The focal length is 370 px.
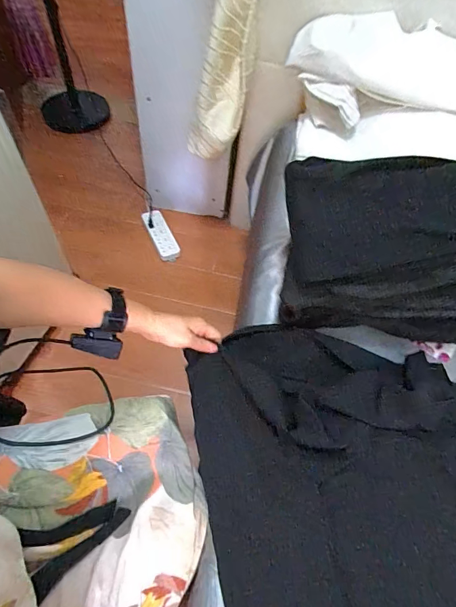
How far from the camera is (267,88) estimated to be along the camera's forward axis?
1.139m

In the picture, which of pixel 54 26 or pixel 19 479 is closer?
pixel 19 479

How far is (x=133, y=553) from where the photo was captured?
1.491 ft

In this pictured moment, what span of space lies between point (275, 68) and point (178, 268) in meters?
0.730

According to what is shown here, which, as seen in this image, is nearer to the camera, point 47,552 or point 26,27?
point 47,552

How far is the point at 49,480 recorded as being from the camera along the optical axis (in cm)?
45.9

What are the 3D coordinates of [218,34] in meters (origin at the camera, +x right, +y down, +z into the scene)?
(-0.024, -0.654, 0.908)

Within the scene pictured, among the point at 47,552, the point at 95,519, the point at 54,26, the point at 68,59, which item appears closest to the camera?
the point at 47,552

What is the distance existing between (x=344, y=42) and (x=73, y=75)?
1460 mm

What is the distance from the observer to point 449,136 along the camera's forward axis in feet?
2.730

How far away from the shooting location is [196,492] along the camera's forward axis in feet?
1.722

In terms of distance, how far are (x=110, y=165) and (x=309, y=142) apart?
0.931 meters

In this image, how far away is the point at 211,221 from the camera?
149.1cm

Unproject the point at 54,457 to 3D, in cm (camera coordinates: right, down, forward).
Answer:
(-22.4, 19.8, 47.2)

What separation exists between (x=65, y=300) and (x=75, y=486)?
9.41 inches

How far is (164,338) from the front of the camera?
0.551m

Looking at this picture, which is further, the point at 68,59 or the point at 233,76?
the point at 68,59

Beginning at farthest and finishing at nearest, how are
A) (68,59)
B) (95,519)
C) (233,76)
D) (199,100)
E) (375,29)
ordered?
(68,59) > (199,100) > (233,76) > (375,29) > (95,519)

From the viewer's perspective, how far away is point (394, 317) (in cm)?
58.3

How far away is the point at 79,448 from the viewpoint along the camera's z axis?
0.485 meters

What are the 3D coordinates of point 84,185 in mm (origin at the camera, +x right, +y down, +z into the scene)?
(-596, -493, 1537)

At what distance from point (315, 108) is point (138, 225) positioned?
85.3cm

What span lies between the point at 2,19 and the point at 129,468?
6.808 ft
